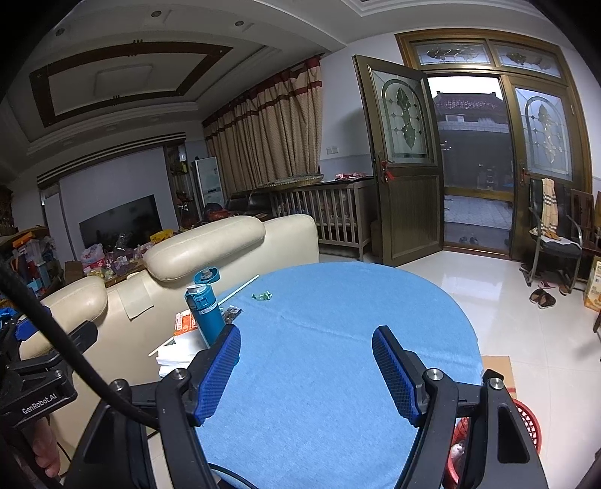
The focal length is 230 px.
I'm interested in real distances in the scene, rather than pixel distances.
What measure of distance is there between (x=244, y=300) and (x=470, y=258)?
2.448 meters

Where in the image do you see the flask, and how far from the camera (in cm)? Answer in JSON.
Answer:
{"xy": [206, 311], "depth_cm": 45.4}

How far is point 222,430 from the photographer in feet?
1.106

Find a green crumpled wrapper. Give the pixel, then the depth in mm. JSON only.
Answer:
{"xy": [262, 295], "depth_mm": 811}

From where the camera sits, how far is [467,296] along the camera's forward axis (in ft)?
5.024

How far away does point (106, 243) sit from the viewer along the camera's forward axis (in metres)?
2.821

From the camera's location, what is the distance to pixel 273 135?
3141mm

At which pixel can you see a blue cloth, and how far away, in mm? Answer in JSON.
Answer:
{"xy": [319, 376], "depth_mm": 450}

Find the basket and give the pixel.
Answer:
[529, 422]

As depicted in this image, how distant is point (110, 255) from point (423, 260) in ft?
12.015

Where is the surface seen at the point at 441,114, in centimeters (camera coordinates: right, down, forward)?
(158.3, -173.4, 189.1)

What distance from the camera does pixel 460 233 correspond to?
2.400 metres

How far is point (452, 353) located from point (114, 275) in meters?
2.643

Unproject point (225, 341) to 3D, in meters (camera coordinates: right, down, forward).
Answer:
(-0.038, 0.037, 0.103)

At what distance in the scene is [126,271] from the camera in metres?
1.851

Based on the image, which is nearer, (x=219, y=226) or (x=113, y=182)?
(x=219, y=226)

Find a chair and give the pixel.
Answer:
(559, 250)

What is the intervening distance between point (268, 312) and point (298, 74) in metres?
3.290

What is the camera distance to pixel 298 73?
7.950 feet

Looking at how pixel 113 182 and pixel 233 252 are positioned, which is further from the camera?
pixel 113 182

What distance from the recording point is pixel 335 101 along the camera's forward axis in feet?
7.991

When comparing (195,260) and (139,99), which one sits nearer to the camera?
(195,260)

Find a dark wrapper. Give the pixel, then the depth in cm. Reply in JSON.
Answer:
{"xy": [231, 314], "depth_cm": 72.2}
